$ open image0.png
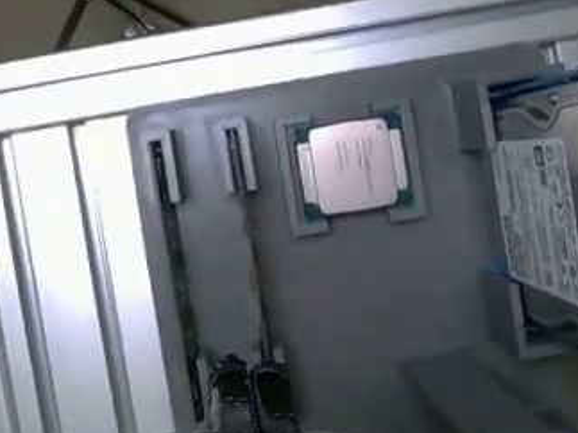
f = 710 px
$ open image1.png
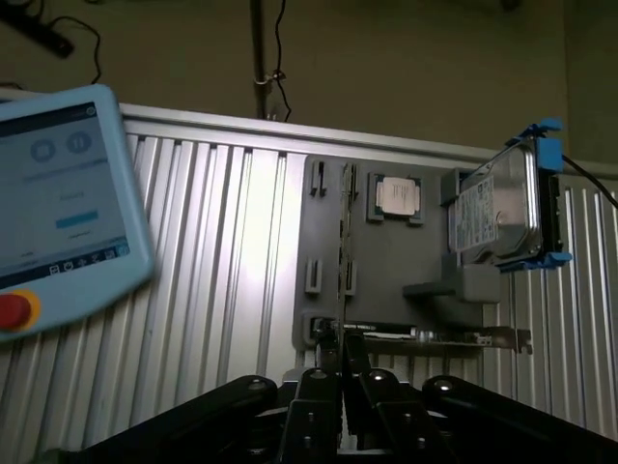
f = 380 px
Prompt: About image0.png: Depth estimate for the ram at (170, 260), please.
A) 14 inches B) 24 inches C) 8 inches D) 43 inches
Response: A)

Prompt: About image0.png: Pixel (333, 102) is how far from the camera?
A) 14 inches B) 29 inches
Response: A)

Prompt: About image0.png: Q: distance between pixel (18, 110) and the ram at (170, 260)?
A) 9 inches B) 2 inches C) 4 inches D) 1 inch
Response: C)

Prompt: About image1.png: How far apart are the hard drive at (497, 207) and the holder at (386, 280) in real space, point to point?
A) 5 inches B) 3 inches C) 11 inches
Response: A)

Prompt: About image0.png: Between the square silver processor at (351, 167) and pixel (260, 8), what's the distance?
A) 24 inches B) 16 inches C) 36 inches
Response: C)

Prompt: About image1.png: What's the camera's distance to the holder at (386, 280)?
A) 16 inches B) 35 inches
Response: A)

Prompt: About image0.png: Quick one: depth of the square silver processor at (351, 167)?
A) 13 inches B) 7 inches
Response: A)

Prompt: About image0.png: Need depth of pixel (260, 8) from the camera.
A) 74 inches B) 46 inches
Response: B)

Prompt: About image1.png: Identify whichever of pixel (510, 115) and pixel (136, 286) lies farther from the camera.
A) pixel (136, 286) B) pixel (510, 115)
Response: B)

